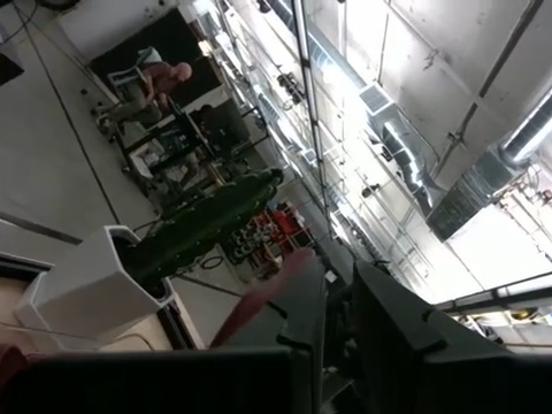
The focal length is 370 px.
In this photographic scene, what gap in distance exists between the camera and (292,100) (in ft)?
17.315

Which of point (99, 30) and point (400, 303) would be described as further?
point (99, 30)

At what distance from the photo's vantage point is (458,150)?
3598 mm

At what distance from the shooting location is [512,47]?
240.8 cm

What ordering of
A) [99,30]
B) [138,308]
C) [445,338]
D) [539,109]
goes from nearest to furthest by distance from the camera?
[445,338], [138,308], [539,109], [99,30]

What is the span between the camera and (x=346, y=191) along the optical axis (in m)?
5.480

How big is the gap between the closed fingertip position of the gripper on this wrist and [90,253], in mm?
464

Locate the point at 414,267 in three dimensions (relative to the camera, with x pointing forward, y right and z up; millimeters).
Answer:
(5262, 2024, -881)

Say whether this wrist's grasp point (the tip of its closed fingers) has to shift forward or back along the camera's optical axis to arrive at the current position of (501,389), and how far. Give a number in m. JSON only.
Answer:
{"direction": "back", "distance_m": 0.071}

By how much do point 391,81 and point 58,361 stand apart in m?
4.448

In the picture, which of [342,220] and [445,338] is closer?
[445,338]

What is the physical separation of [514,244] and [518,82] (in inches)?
57.78

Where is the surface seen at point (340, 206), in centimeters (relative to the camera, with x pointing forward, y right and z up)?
(552.9, 98.2, 0.8)

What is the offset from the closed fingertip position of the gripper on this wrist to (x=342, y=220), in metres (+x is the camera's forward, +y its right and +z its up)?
(5.436, 0.982, -0.179)

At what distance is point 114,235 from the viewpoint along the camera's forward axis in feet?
1.709

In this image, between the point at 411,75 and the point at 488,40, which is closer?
the point at 488,40

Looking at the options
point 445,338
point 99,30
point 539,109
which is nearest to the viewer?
point 445,338

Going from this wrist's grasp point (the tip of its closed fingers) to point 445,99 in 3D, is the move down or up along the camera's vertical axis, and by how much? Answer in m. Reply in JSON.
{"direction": "up", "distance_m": 1.028}

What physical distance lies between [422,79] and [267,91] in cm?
246.7

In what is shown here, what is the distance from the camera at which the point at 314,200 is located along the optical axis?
5.563m

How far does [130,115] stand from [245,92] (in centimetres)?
159.0

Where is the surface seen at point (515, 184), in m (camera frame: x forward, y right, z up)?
(2.832, 1.936, 0.182)

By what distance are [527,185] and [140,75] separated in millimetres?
4511

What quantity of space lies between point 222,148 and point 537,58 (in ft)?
11.899

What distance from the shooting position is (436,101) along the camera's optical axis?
11.497ft

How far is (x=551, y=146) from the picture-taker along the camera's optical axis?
8.412 feet

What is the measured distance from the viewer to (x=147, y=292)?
20.97 inches
